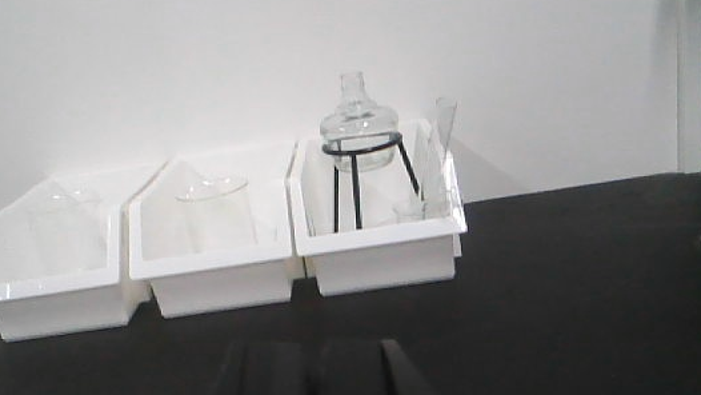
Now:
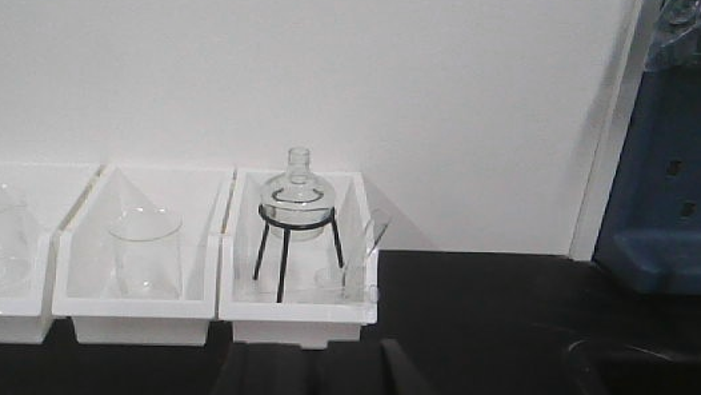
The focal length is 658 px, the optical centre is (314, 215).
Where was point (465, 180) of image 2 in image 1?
[541, 105]
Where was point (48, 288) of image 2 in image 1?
[124, 259]
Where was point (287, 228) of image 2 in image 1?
[353, 155]
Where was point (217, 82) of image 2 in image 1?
[264, 51]
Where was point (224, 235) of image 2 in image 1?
[290, 177]
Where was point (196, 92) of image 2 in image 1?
[245, 67]
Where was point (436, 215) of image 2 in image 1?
[517, 151]
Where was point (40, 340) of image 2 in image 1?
[126, 320]
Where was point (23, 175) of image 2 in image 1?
[95, 185]
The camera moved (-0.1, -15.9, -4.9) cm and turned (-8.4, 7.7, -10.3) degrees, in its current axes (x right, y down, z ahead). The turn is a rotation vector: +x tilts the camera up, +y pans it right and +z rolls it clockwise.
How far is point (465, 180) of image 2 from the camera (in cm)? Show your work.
In image 1: (541, 105)
Lens distortion: small
With the camera's turn undone = (541, 105) rotated by (8.4, -7.7, 10.3) degrees = (476, 44)
Disparity in y = 44 - 180 = -136 px
Pixels from centre = 44 - 215 = -171 px
Depth = (focal length * move down - pixels from centre * move ahead) / disparity = (658 * (-15.9) - (-171) * (-4.9)) / (-136) = (-10462.2 - 837.9) / (-136) = -11300.1 / (-136) = 83.1 cm
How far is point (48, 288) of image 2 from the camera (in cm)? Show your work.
In image 1: (124, 259)
Lens distortion: small
With the camera's turn undone = (124, 259) rotated by (8.4, -7.7, 10.3) degrees = (27, 118)
Disparity in y = 118 - 288 = -170 px
Pixels from centre = 118 - 215 = -97 px
Depth = (focal length * move down - pixels from centre * move ahead) / disparity = (658 * (-15.9) - (-97) * (-4.9)) / (-170) = (-10462.2 - 475.3) / (-170) = -10937.5 / (-170) = 64.3 cm
